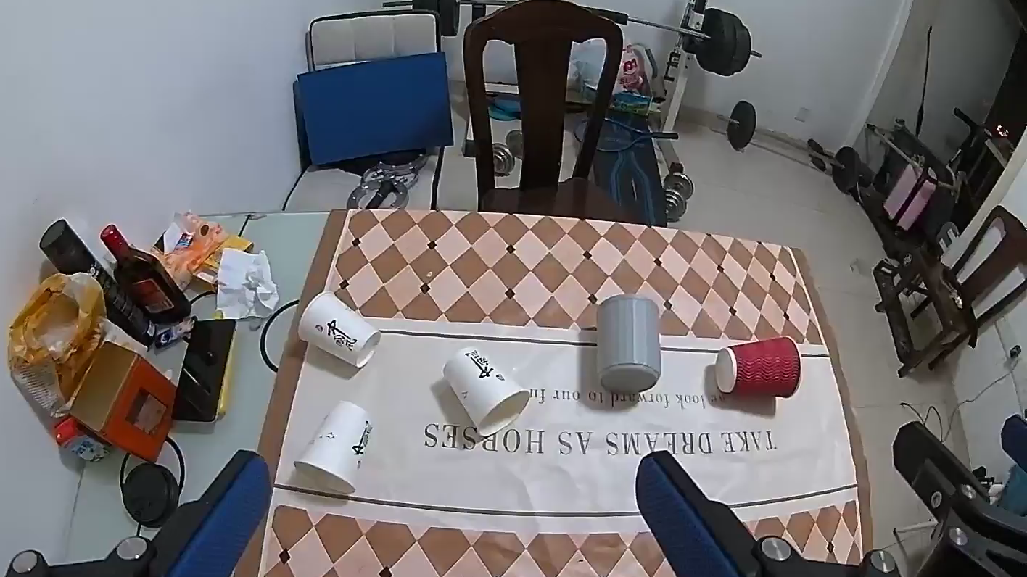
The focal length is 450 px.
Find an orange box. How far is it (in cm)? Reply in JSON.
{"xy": [126, 399], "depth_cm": 44.1}
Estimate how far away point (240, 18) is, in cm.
74.6
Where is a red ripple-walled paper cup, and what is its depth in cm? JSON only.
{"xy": [766, 367], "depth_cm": 48.1}
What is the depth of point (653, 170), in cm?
169.8
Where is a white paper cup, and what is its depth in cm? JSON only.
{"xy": [492, 399], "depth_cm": 47.8}
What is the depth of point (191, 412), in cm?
52.2
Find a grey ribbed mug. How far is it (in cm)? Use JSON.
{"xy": [626, 320], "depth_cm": 51.6}
